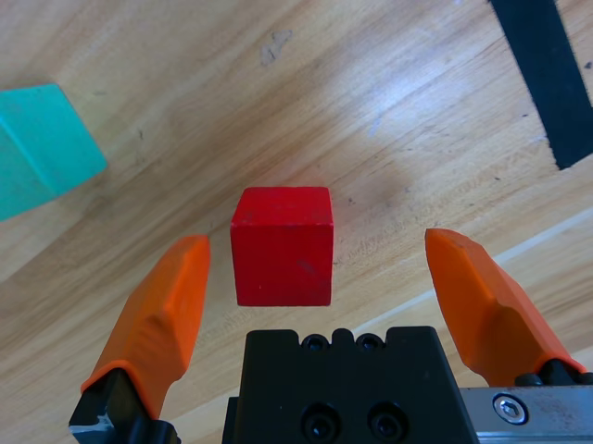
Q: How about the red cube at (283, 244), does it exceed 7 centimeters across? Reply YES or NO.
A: NO.
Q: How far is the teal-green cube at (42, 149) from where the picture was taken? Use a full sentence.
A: Along the camera's viewing axis, the teal-green cube at (42, 149) is 13.6 centimeters out.
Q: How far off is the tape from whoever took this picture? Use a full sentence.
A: In camera coordinates, the tape has a depth of 14.9 centimeters.
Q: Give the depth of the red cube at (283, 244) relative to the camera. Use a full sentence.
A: Along the camera's viewing axis, the red cube at (283, 244) is 14.1 centimeters out.
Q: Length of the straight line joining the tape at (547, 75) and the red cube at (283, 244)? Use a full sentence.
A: The tape and the red cube at (283, 244) are 12.9 centimeters apart.
